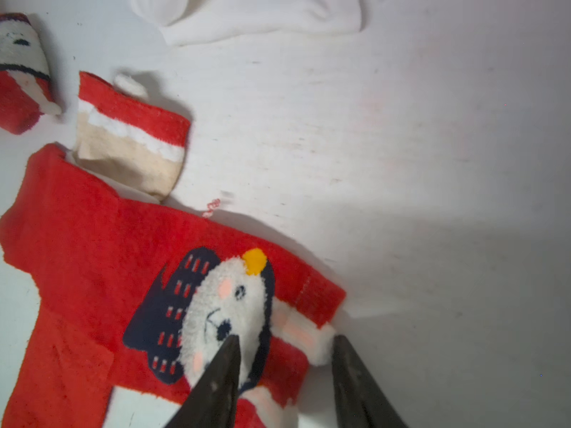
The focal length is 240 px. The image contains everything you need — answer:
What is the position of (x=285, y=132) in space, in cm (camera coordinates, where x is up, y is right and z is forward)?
(3.4, 0.0, 10.6)

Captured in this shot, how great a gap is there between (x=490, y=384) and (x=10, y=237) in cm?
27.0

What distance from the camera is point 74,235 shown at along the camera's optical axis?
5.17 inches

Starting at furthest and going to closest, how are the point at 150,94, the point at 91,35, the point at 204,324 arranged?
the point at 91,35, the point at 150,94, the point at 204,324

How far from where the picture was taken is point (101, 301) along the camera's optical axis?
0.416ft

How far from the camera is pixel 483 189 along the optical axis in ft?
0.275

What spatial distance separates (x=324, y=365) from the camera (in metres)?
0.099

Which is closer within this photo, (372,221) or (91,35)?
(372,221)

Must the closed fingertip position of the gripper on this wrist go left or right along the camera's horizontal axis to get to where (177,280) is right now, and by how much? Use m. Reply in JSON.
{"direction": "left", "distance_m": 0.049}

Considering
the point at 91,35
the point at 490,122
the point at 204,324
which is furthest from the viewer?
the point at 91,35

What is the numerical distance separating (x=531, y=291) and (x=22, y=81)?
0.902ft

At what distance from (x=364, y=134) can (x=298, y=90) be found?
0.034 meters

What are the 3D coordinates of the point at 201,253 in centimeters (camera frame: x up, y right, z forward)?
(-1.7, -3.8, 10.9)

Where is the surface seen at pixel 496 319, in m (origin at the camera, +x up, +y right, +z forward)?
(-0.033, 0.071, 0.082)

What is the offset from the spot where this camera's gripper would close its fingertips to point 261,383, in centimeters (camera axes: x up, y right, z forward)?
(-1.5, -0.9, 0.3)

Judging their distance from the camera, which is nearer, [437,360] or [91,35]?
[437,360]

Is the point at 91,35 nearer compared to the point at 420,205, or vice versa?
the point at 420,205

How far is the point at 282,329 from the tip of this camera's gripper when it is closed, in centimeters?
0.7

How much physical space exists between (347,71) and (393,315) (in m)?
0.092

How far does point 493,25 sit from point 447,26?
0.014 m

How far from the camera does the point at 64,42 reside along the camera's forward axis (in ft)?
0.546

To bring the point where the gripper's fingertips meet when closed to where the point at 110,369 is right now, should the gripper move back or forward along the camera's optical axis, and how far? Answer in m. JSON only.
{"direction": "forward", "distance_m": 0.028}

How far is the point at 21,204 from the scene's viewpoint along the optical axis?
161 mm

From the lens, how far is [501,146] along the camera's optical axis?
0.082 m

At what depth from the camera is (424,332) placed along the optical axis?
8.9cm

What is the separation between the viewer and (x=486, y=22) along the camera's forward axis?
0.278 ft

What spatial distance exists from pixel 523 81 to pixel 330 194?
72 mm
